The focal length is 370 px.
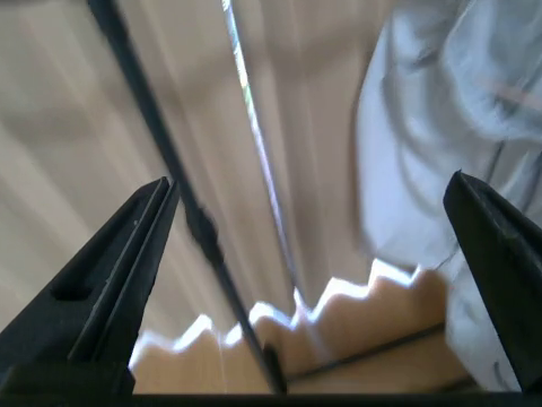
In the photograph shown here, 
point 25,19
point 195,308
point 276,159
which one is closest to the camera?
point 25,19

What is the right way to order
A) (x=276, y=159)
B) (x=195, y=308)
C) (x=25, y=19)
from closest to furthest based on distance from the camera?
(x=25, y=19) < (x=276, y=159) < (x=195, y=308)

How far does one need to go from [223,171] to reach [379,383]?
2.429 feet

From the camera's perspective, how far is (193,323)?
1012 millimetres

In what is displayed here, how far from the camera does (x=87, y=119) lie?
0.51 metres

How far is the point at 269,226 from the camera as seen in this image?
753mm

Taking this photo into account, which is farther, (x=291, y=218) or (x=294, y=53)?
(x=291, y=218)

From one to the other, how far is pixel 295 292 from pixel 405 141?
1.945 ft

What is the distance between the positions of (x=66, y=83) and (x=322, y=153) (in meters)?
0.41

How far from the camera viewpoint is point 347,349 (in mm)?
1046

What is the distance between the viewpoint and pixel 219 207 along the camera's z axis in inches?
27.90

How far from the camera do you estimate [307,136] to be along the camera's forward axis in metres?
0.65

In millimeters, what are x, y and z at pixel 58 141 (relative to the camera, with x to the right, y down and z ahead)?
(-306, -89, 536)

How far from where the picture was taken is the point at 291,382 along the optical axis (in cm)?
101.7

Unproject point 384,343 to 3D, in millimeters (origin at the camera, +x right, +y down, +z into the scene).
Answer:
(327, 403, 1047)

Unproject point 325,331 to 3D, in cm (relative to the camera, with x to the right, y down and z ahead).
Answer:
(16.3, 38.2, 108.9)

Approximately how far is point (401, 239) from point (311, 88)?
10.96 inches

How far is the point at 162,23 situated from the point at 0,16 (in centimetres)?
17.1

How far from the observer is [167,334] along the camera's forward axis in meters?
1.05

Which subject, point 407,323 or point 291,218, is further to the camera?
point 407,323

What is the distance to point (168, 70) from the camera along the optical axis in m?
0.50

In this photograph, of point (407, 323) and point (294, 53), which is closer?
point (294, 53)

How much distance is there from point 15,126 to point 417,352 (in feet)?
3.46
